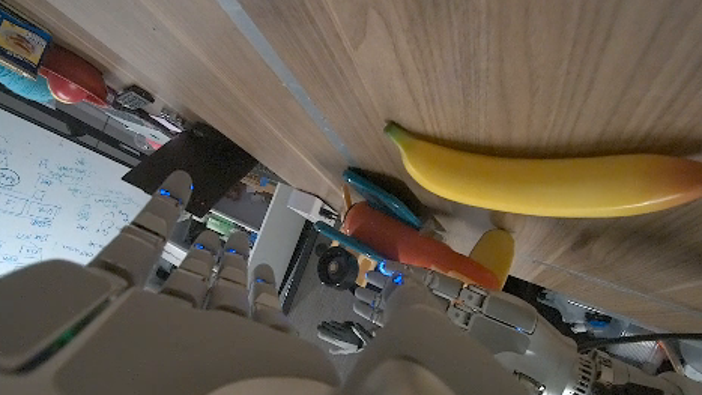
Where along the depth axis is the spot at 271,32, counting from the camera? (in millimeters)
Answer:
234 millimeters.
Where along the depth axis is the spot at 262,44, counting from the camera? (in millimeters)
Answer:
252 millimeters.
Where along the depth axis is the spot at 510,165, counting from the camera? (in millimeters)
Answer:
263 millimeters.
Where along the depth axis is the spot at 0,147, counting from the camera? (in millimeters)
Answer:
1273 millimeters.
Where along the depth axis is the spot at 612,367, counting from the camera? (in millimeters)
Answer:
308 millimeters.
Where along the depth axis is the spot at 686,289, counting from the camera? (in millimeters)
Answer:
414 millimeters.
